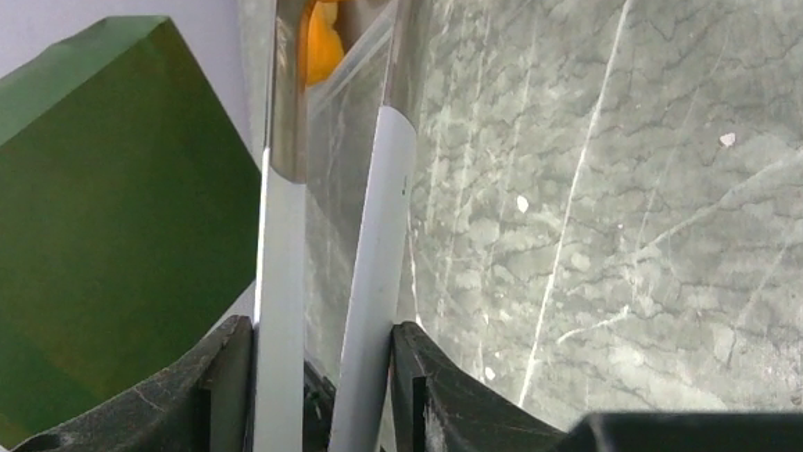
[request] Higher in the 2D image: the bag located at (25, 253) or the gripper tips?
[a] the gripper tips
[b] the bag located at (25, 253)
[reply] [b] the bag located at (25, 253)
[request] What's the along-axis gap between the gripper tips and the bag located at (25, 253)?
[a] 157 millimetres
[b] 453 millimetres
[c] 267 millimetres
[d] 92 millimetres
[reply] [a] 157 millimetres
